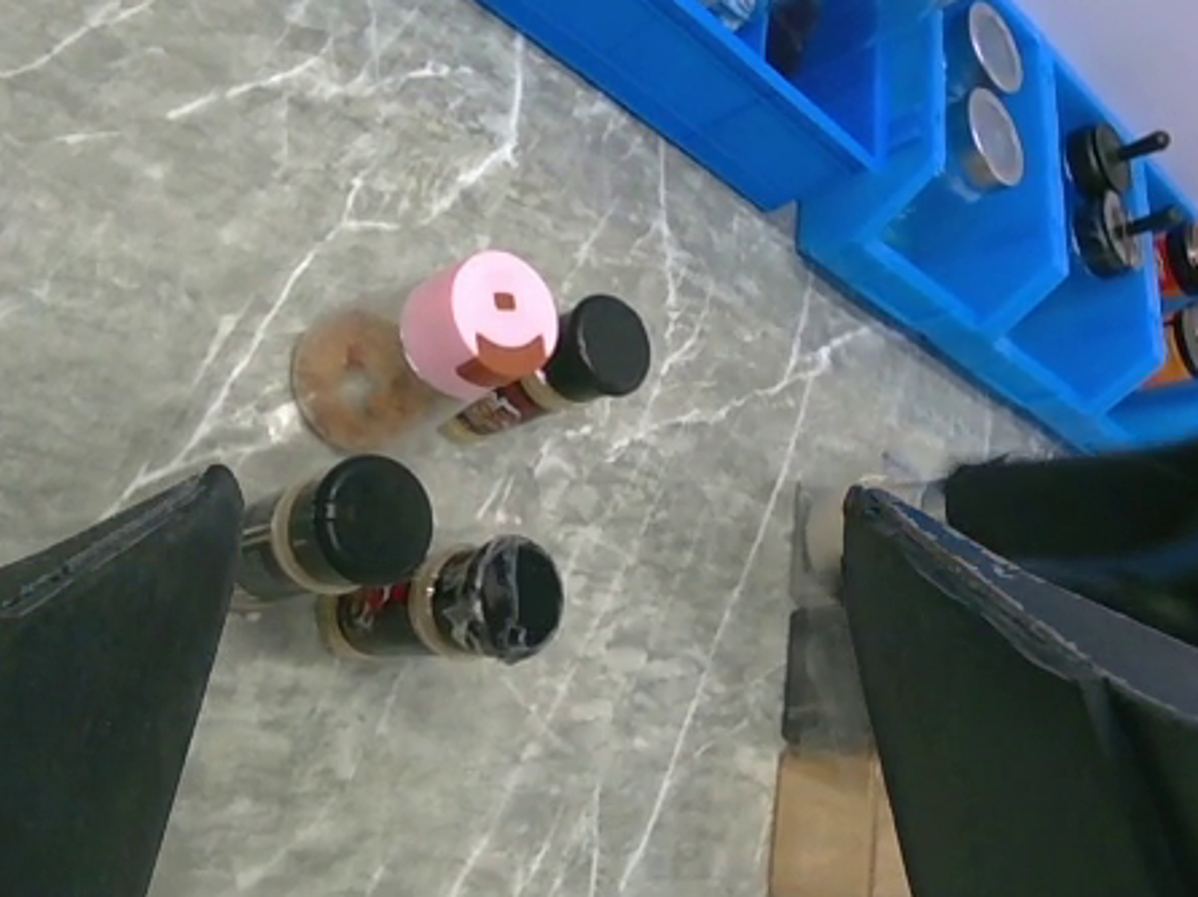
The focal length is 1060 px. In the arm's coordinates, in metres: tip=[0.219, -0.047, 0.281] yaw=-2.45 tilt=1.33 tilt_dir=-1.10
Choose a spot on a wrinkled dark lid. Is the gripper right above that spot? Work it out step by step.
Wrinkled dark lid: at (495, 602)
Where the gripper would land: (8, 646)
Error right in the picture ~ 0.116 m
Error up in the picture ~ 0.016 m
Picture right, in the arm's axes = (cos(yaw), sin(yaw)) = (cos(-2.45), sin(-2.45)) = (-0.770, -0.638)
Picture up, in the arm's axes = (-sin(yaw), cos(yaw)) = (0.638, -0.770)
Move = error right * picture right + error up * picture up = 0.116 * (-0.770, -0.638) + 0.016 * (0.638, -0.770) = (-0.079, -0.086) m
Goal = tip + move = (0.219, -0.047) + (-0.079, -0.086) = (0.140, -0.133) m
Distance to move = sqrt((-0.079)**2 + (-0.086)**2) = 0.117 m
Lined up (within 0.02 m)? 0.117 >= 0.02, so no
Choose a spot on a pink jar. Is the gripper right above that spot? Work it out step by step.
Pink jar: at (476, 323)
Where the gripper would land: (8, 646)
Error right in the picture ~ 0.102 m
Error up in the picture ~ 0.109 m
Picture right, in the arm's axes = (cos(yaw), sin(yaw)) = (cos(-2.45), sin(-2.45)) = (-0.770, -0.638)
Picture up, in the arm's axes = (-sin(yaw), cos(yaw)) = (0.638, -0.770)
Move = error right * picture right + error up * picture up = 0.102 * (-0.770, -0.638) + 0.109 * (0.638, -0.770) = (-0.009, -0.149) m
Goal = tip + move = (0.219, -0.047) + (-0.009, -0.149) = (0.210, -0.196) m
Distance to move = sqrt((-0.009)**2 + (-0.149)**2) = 0.149 m
Lined up (within 0.02 m)? 0.149 >= 0.02, so no
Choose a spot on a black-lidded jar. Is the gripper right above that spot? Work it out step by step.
Black-lidded jar: at (594, 347)
Where the gripper would land: (8, 646)
Error right in the picture ~ 0.157 m
Error up in the picture ~ 0.116 m
Picture right, in the arm's axes = (cos(yaw), sin(yaw)) = (cos(-2.45), sin(-2.45)) = (-0.770, -0.638)
Picture up, in the arm's axes = (-sin(yaw), cos(yaw)) = (0.638, -0.770)
Move = error right * picture right + error up * picture up = 0.157 * (-0.770, -0.638) + 0.116 * (0.638, -0.770) = (-0.047, -0.189) m
Goal = tip + move = (0.219, -0.047) + (-0.047, -0.189) = (0.172, -0.236) m
Distance to move = sqrt((-0.047)**2 + (-0.189)**2) = 0.195 m
Lined up (within 0.02 m)? 0.195 >= 0.02, so no
